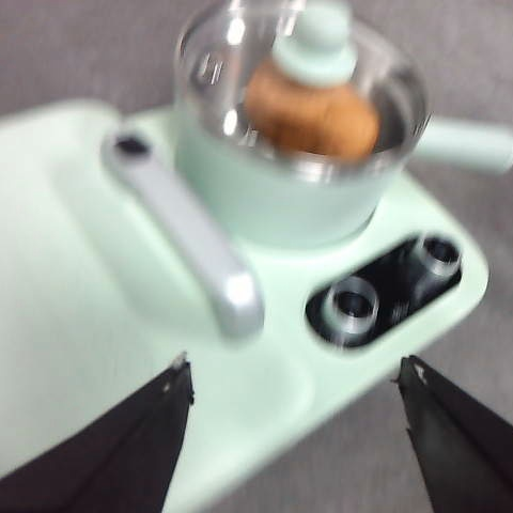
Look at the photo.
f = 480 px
- From the fingertips, how far forward (along the gripper axis) is the potato at (311, 112), in centimetres? A rough figure will do. Leave out the unit.
= 19
- To aim at the potato at (311, 112), where should the TCP go, across and up or down, in centimetres? A rough figure will do. Leave out the unit. Use signs: + is right and down.
= 1, -5
